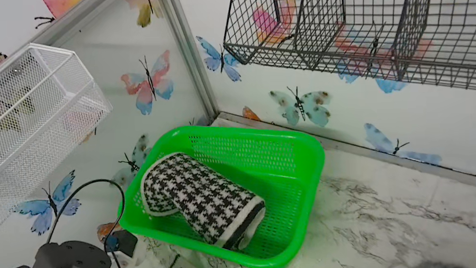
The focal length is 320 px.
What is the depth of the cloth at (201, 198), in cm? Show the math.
True span ≈ 11.3 cm
Opposite edges: (188, 223), (217, 172)
Span in pixels = √((217 − 188)² + (223 − 172)²) = 59 px
Depth = focal length × true span ÷ span in pixels = 320 × 11.3 ÷ 59 = 61.3 cm
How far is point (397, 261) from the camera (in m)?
0.504
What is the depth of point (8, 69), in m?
0.503
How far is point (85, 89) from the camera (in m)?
0.458
